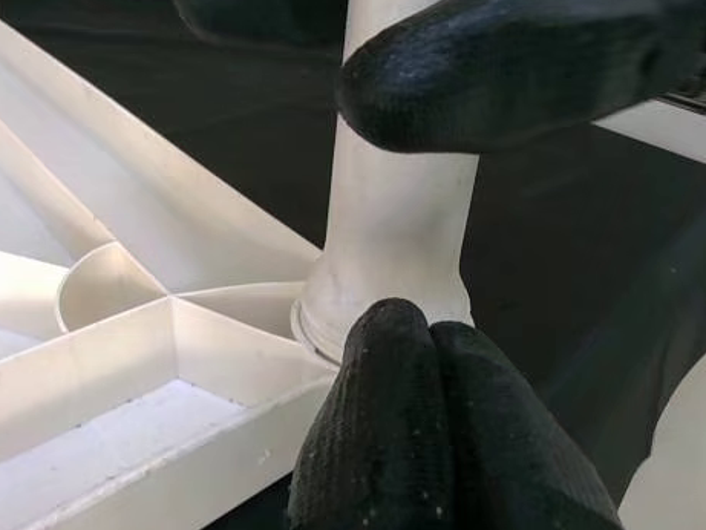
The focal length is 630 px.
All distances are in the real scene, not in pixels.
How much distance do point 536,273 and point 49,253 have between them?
20.4cm

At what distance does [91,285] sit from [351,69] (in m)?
0.143

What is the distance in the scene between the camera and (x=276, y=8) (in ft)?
0.462

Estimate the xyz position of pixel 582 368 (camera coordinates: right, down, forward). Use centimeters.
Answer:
(9.1, 4.1, 24.2)

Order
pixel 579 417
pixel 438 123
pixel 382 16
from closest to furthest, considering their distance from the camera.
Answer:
pixel 438 123
pixel 382 16
pixel 579 417

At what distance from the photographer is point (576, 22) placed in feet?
0.285

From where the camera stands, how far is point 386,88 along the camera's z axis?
0.250 ft

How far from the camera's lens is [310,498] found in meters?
0.063

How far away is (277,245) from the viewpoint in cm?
21.7

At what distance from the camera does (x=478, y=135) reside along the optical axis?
0.286 feet

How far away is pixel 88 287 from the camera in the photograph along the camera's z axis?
192mm

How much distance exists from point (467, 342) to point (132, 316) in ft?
0.391

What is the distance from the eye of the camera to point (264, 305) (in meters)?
0.192

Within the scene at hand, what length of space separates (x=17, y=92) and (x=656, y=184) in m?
0.379

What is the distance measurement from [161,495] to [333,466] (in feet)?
0.311

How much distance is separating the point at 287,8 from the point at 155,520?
120 mm

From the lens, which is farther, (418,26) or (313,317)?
(313,317)

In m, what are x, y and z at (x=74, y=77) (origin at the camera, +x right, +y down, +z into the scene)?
(-0.142, -0.096, 0.322)

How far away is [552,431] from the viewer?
6.9 centimetres

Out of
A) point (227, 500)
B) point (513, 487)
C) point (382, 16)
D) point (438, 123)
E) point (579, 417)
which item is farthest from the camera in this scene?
point (579, 417)

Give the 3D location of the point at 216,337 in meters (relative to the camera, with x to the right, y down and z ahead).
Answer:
(-0.038, 0.021, 0.180)

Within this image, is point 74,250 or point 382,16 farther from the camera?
point 74,250

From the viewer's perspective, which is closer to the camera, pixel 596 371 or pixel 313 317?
pixel 313 317
